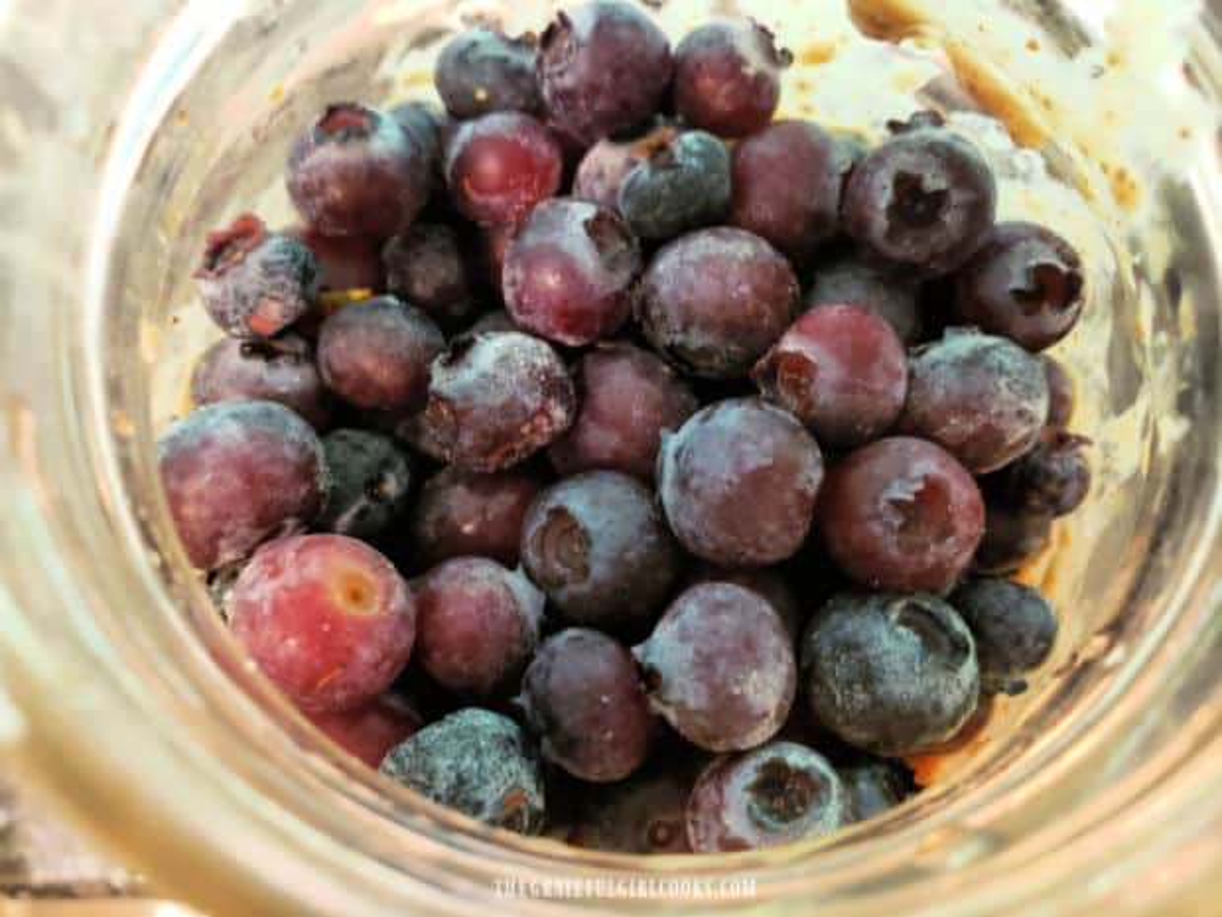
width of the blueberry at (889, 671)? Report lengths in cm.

1.4 centimeters

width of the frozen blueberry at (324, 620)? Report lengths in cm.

1.5 centimeters

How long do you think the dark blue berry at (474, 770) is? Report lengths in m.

0.012 meters

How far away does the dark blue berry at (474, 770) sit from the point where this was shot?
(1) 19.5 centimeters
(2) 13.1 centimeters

(2) 13.1 centimeters

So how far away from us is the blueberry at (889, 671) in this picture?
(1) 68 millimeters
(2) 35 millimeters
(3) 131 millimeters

(3) 131 millimeters

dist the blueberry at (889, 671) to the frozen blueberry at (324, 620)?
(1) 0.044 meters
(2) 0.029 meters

(1) 0.044 meters

